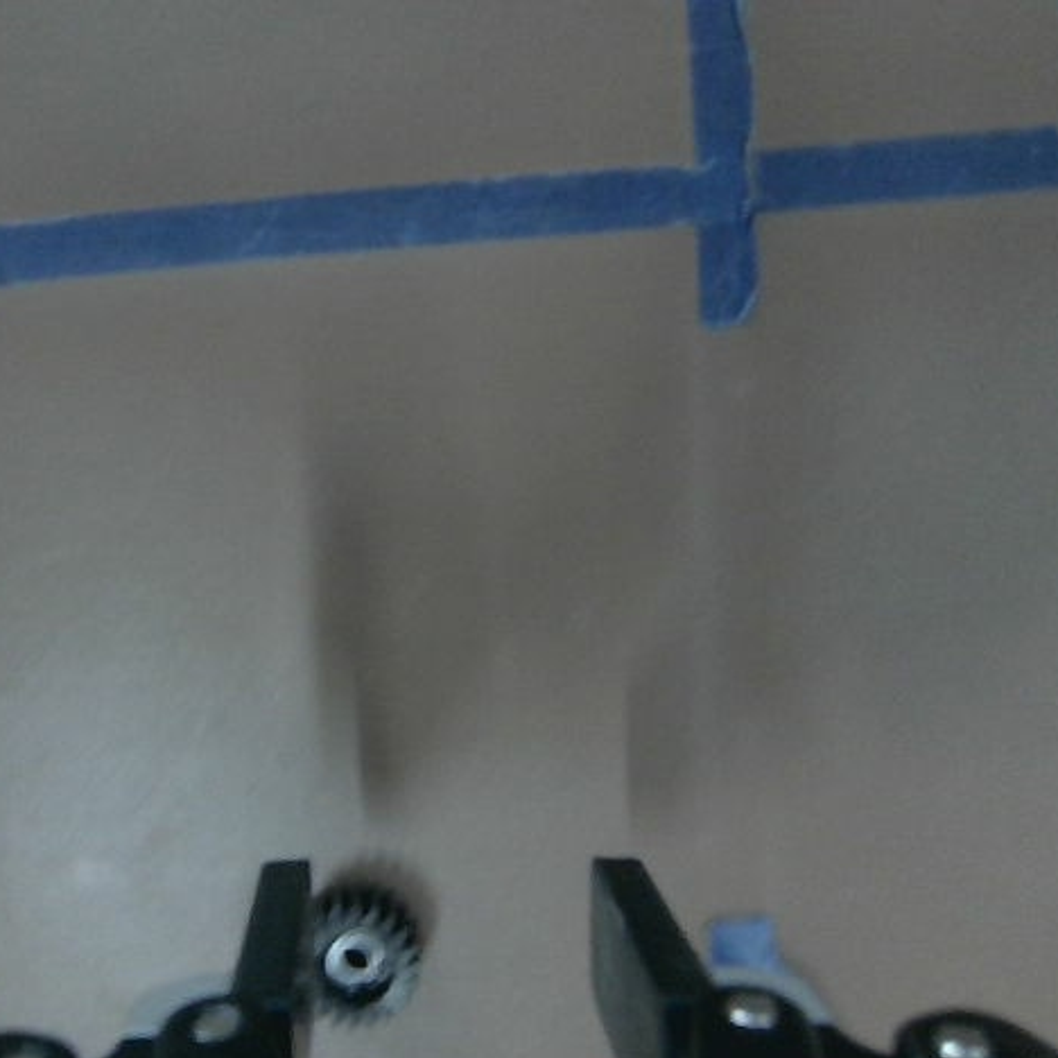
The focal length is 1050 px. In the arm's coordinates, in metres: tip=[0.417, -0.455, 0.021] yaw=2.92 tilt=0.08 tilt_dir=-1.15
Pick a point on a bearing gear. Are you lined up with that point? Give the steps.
Bearing gear: at (365, 961)
Spot straight below the gripper: (449, 871)
Offset right in the image ≈ -0.015 m
Offset up in the image ≈ -0.016 m
Image right, in the arm's axes = (cos(yaw), sin(yaw)) = (cos(2.92), sin(2.92)) = (-0.976, 0.220)
Image up, in the arm's axes = (-sin(yaw), cos(yaw)) = (-0.220, -0.976)
Move = offset right · image right + offset up · image up = -0.015 · (-0.976, 0.220) + (-0.016) · (-0.220, -0.976) = (0.018, 0.012) m
Goal = tip + move = (0.417, -0.455) + (0.018, 0.012) = (0.435, -0.443) m
Distance to move = √(0.018² + 0.012²) = 0.022 m
Lined up (within 0.02 m)? 0.022 ≥ 0.02, so no
